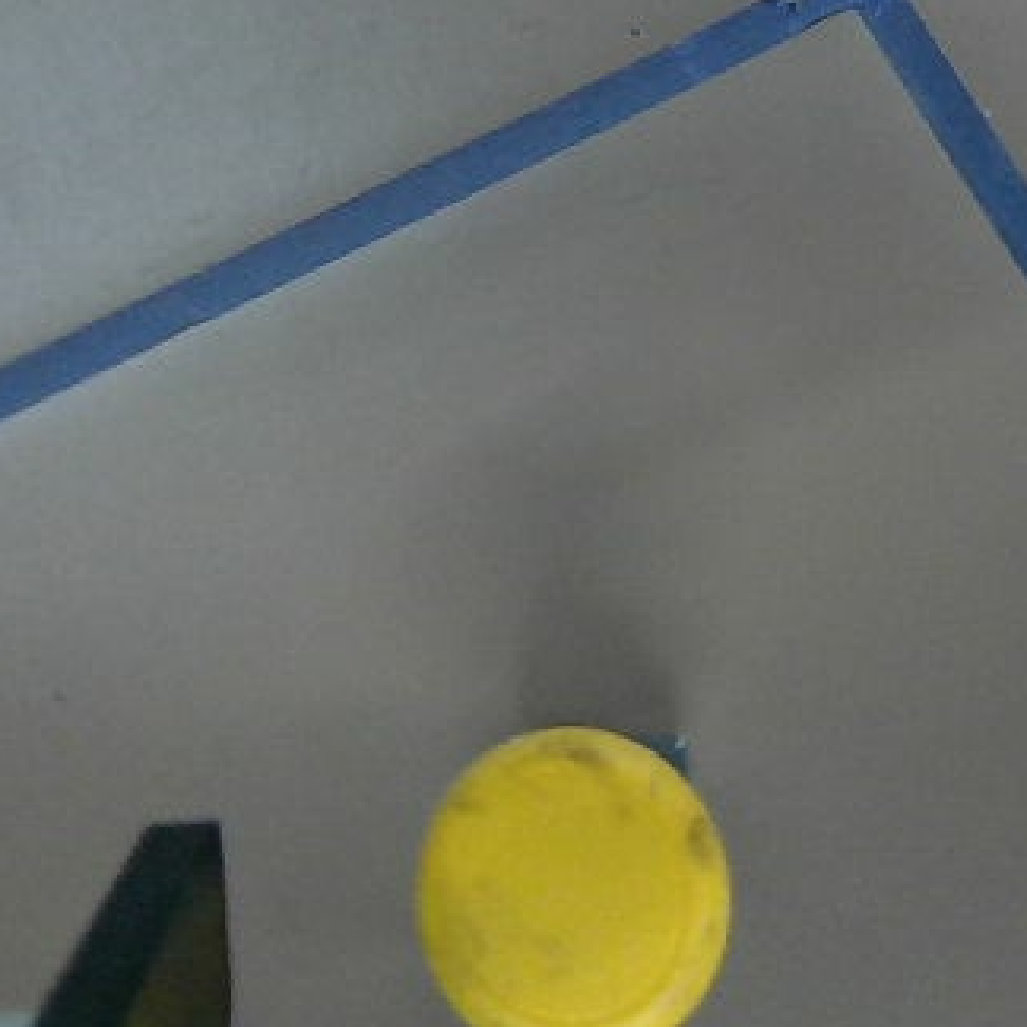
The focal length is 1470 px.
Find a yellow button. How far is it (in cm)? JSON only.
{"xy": [572, 898], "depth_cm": 17.9}
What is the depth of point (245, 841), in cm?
26.0
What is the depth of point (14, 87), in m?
0.303
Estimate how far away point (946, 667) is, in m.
0.258
